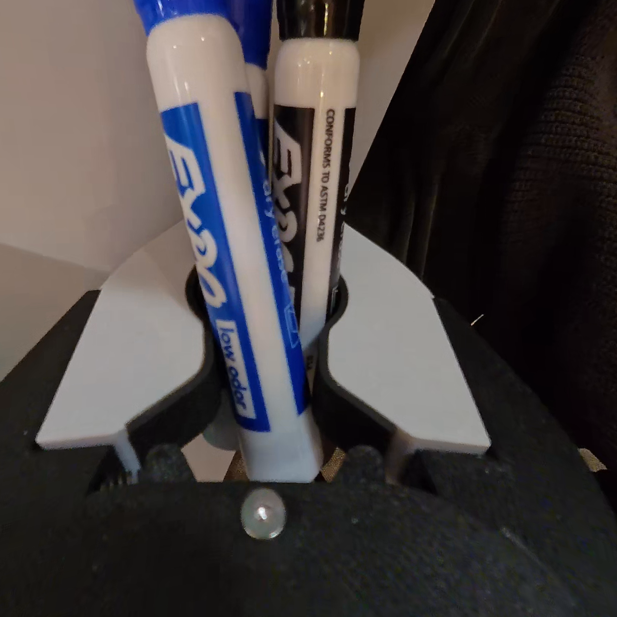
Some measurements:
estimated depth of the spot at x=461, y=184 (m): 0.268
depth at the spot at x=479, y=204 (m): 0.273
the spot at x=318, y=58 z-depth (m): 0.064
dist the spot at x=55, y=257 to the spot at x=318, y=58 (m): 0.132
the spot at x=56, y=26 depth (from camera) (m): 0.110
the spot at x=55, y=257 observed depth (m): 0.143
